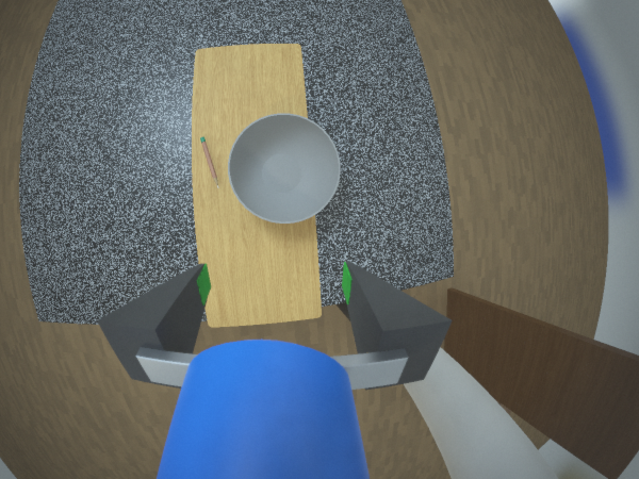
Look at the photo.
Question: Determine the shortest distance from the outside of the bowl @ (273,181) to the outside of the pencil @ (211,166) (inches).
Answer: 2.0in.

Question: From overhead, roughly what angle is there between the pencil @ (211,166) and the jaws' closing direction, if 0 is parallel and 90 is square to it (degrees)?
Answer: 71 deg.

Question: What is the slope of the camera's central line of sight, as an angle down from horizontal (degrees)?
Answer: 77 deg.

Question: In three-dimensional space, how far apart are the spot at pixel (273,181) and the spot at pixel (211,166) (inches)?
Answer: 4.8in.

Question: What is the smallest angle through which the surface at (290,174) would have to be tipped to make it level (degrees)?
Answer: 0 deg.

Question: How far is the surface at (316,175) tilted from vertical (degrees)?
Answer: 46 deg.

